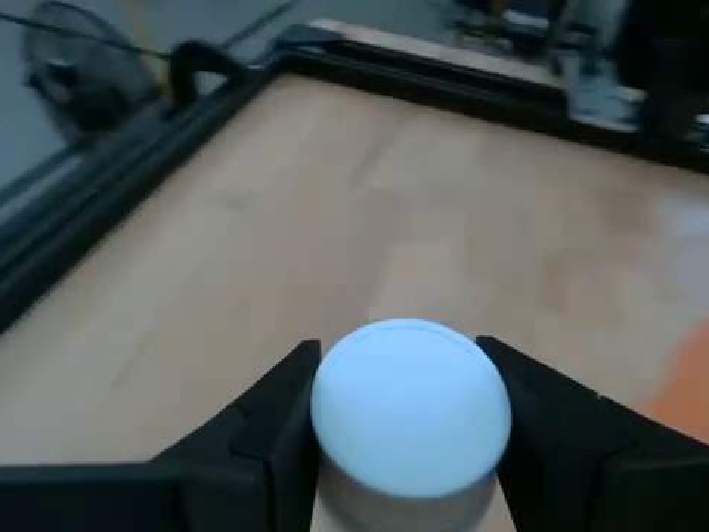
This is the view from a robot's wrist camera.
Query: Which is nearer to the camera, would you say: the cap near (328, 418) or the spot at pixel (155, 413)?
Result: the cap near (328, 418)
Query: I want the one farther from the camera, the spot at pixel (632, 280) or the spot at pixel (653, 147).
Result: the spot at pixel (653, 147)
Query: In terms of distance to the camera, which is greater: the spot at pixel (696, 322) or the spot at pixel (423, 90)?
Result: the spot at pixel (423, 90)
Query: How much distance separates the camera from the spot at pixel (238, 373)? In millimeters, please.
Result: 223 millimetres
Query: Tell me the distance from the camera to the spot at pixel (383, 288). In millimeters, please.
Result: 274 millimetres
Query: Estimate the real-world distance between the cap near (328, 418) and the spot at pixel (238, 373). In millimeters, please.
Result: 155 millimetres
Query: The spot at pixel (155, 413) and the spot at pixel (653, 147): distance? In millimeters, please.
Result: 444 millimetres
